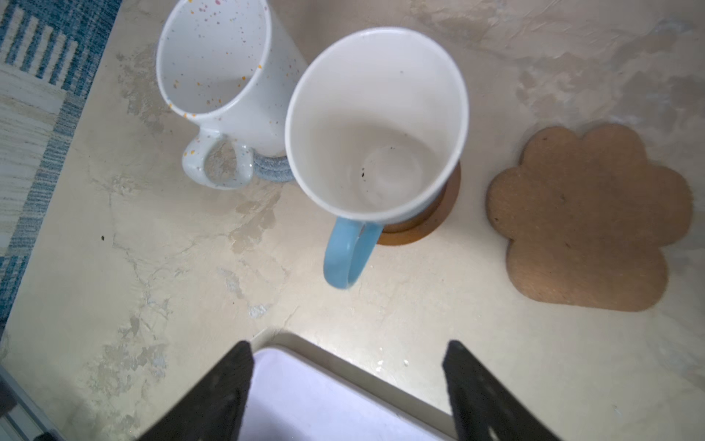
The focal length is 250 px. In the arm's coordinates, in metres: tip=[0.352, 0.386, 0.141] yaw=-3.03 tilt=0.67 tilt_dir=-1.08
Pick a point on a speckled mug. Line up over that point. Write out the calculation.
Speckled mug: at (231, 65)
Going straight down, the gripper lands at: (385, 302)
Offset right in the image ≈ -0.121 m
Offset up in the image ≈ 0.189 m
Image right, in the arm's axes = (cos(yaw), sin(yaw)) = (cos(-3.03), sin(-3.03)) = (-0.994, -0.111)
Image up, in the arm's axes = (-sin(yaw), cos(yaw)) = (0.111, -0.994)
Move = offset right × image right + offset up × image up = -0.121 × (-0.994, -0.111) + 0.189 × (0.111, -0.994) = (0.141, -0.174) m
New position = tip + move = (0.352, 0.386) + (0.141, -0.174) = (0.493, 0.212) m
Distance to move = √(0.141² + (-0.174)²) = 0.224 m
Already lined up (within 0.02 m)? 0.224 ≥ 0.02, so no
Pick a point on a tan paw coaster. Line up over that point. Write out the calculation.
Tan paw coaster: at (588, 208)
Going straight down, the gripper lands at: (385, 302)
Offset right in the image ≈ 0.144 m
Offset up in the image ≈ 0.066 m
Image right, in the arm's axes = (cos(yaw), sin(yaw)) = (cos(-3.03), sin(-3.03)) = (-0.994, -0.111)
Image up, in the arm's axes = (-sin(yaw), cos(yaw)) = (0.111, -0.994)
Move = offset right × image right + offset up × image up = 0.144 × (-0.994, -0.111) + 0.066 × (0.111, -0.994) = (-0.136, -0.082) m
New position = tip + move = (0.352, 0.386) + (-0.136, -0.082) = (0.216, 0.304) m
Distance to move = √((-0.136)² + (-0.082)²) = 0.159 m
Already lined up (within 0.02 m)? 0.159 ≥ 0.02, so no
